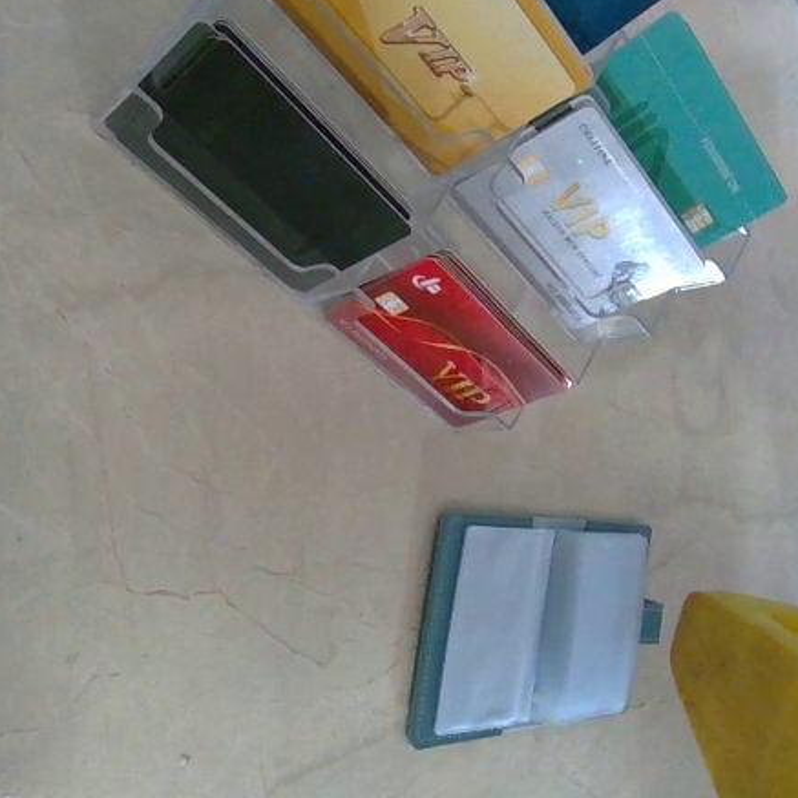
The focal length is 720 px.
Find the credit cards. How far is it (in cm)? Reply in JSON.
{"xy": [428, 42], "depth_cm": 21.3}
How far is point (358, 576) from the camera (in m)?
0.296
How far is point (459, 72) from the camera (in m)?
0.219
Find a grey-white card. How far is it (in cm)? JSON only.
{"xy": [579, 214], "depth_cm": 25.1}
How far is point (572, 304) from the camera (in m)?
0.281
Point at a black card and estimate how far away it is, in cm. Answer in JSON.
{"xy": [271, 150], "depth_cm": 22.2}
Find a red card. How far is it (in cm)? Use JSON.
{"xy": [453, 351], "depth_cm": 27.8}
